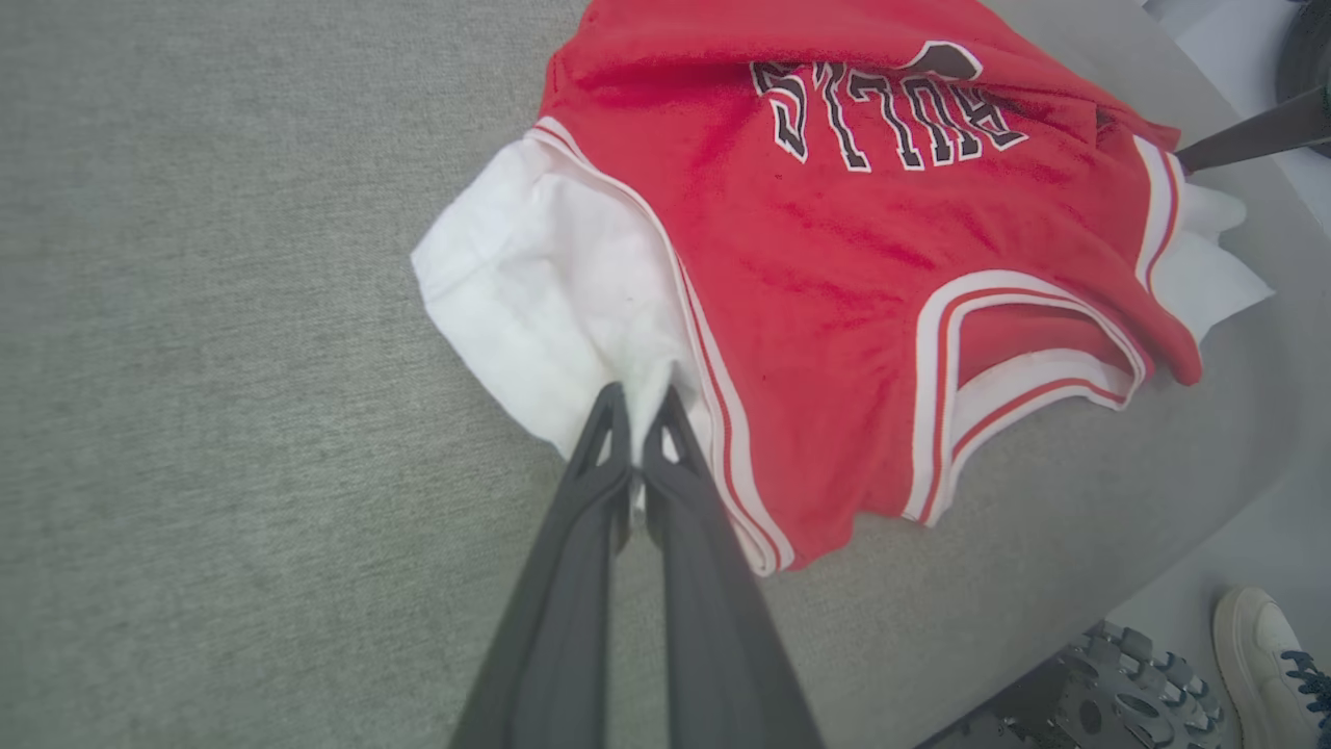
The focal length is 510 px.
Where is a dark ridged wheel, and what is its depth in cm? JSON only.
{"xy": [1122, 688], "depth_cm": 39.8}
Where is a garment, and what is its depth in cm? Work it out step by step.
Location: (831, 239)
Edge pixels: (549, 64), (1035, 411)
Span in the image = sqrt((1035 - 549)^2 + (411 - 64)^2) = 597 px
True span ≈ 24.1 cm
Distance = focal length * true span / span in the image = 510 * 24.1 / 597 = 20.6 cm
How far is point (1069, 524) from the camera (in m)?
0.207
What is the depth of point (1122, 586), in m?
0.208
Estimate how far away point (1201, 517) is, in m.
0.232
